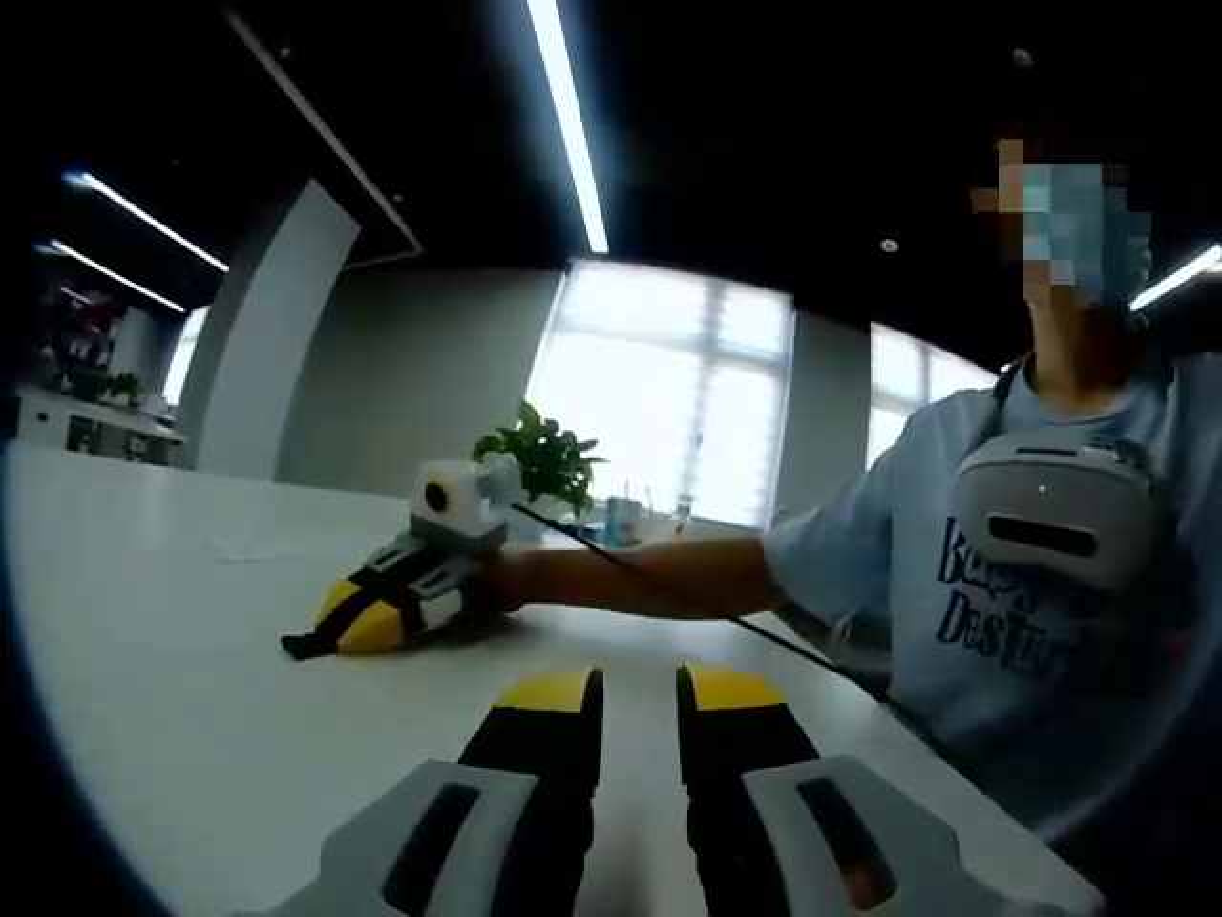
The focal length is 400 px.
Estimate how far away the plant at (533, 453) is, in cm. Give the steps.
True span: about 29.7 cm
Edge pixels: (495, 432), (589, 484)
Span in pixels = sqrt((589 - 495)^2 + (484 - 432)^2) = 107 px
Distance from the camera = focal length * true span / span in pixels = 400 * 29.7 / 107 = 111.0 cm
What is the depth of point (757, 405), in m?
2.505
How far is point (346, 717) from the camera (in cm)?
12.9
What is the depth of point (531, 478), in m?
1.033
